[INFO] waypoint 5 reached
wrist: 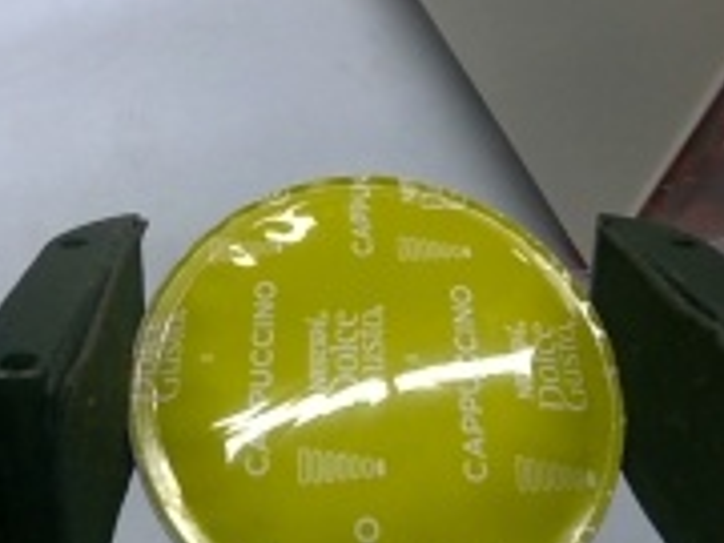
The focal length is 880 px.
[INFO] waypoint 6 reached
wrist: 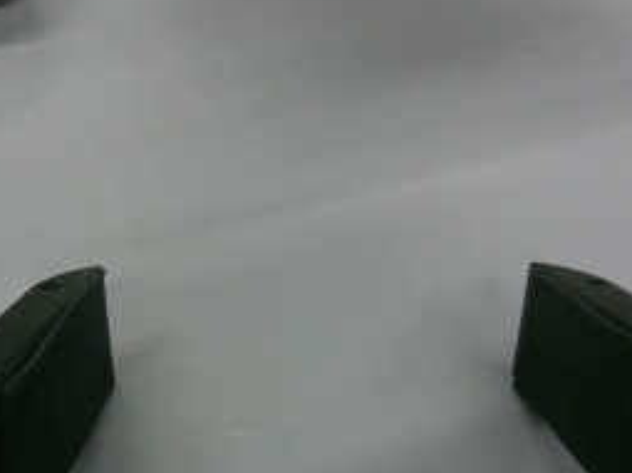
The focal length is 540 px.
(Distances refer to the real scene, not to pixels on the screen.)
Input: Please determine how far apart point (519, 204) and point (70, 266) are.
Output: 10.7 cm
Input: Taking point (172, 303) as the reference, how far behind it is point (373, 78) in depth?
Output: 5.2 cm
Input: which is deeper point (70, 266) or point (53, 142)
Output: point (53, 142)
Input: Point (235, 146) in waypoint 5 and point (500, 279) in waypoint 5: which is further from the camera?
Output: point (235, 146) in waypoint 5
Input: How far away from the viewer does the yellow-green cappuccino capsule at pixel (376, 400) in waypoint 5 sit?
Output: 8.1 cm
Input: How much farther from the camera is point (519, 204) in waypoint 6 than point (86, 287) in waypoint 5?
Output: 5.4 cm
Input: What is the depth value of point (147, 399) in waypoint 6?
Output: 9.8 cm
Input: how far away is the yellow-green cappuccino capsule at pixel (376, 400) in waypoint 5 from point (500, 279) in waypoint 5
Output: 1.8 cm
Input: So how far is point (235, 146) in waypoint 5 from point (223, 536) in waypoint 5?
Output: 15.9 cm
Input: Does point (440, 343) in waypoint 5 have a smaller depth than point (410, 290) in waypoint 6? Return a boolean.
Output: true
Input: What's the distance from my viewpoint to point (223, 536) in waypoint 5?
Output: 7.7 cm
